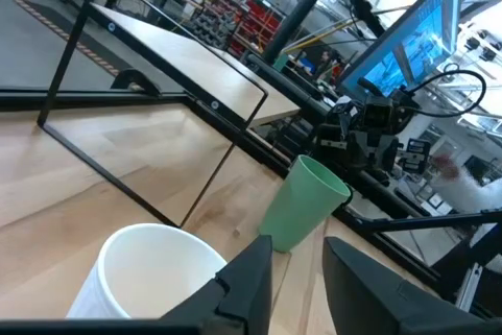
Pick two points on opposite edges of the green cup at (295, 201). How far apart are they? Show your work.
Actual span: about 8.6 cm
Edges: (281, 187), (318, 224)
Span in the image = sqrt((318 - 281)^2 + (224 - 187)^2) = 52 px
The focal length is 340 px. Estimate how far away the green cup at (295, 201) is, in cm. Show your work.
Depth = focal length * actual span / span in the image = 340 * 8.6 / 52 = 56.2 cm
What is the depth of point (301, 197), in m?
0.533
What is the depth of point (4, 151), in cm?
37.4
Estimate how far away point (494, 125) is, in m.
4.493
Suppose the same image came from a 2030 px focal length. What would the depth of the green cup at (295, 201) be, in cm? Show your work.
Depth = focal length * actual span / span in the image = 2030 * 8.6 / 52 = 335.7 cm
